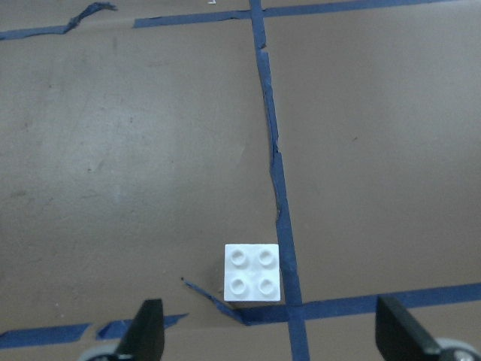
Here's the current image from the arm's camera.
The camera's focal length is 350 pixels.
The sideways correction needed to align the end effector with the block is 0.007 m to the left.
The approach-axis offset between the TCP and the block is 0.041 m.
